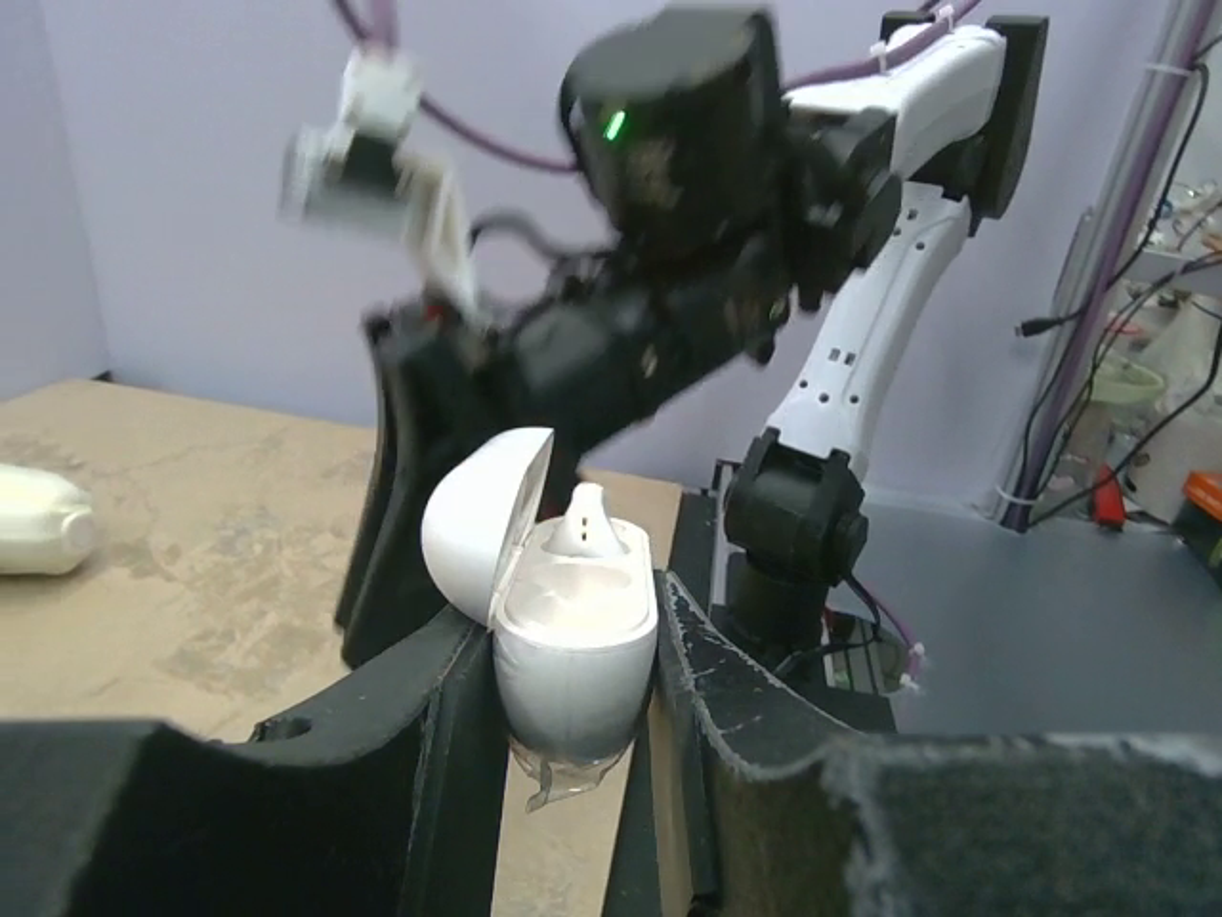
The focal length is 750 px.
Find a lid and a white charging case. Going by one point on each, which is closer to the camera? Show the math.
Lid: at (482, 511), depth: about 10.8 cm
White charging case: at (48, 533), depth: about 48.5 cm
Comparison: 10.8 < 48.5
Answer: lid
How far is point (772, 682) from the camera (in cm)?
9.0
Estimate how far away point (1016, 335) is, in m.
0.703
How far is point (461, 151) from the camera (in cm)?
71.6
